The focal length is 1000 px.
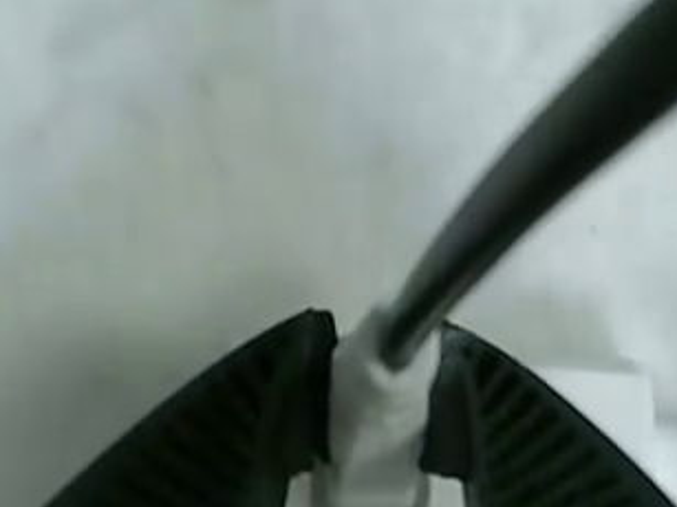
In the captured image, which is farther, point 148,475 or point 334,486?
point 334,486

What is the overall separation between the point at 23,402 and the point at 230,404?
0.044 metres

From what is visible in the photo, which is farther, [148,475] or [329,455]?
[329,455]

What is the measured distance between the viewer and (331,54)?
148 millimetres

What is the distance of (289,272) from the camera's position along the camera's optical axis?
0.479ft

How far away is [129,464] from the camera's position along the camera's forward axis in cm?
10.6

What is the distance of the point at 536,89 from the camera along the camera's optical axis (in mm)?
147

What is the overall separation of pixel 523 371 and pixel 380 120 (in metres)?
0.045

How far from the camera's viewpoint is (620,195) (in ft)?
0.475

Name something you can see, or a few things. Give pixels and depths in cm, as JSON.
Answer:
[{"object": "plug", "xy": [362, 439], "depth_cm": 12.8}]

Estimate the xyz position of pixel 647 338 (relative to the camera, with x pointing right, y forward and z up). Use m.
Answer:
(0.045, 0.143, -0.012)

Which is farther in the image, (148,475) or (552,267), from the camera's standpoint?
(552,267)

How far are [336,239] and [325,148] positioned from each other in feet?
0.044

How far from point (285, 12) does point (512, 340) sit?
5.9 cm

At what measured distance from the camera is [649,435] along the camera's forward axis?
0.142 metres

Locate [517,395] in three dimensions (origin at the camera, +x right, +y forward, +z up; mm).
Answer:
(21, 119, -17)

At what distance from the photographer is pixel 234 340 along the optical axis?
14.6 cm

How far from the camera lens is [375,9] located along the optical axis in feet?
0.487
